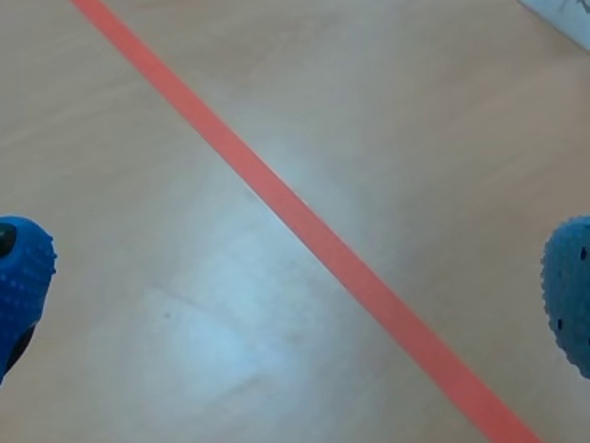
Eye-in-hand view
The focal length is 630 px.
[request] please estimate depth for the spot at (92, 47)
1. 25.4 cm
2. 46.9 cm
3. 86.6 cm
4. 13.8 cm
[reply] 2. 46.9 cm
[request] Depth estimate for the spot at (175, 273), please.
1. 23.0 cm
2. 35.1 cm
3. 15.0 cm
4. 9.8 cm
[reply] 2. 35.1 cm
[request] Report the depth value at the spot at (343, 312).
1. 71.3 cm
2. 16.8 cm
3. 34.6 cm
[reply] 3. 34.6 cm
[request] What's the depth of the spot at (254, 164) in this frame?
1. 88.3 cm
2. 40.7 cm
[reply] 2. 40.7 cm
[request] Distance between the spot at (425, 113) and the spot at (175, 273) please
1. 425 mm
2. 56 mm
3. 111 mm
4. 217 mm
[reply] 4. 217 mm
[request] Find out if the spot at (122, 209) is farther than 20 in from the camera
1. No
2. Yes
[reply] 1. No
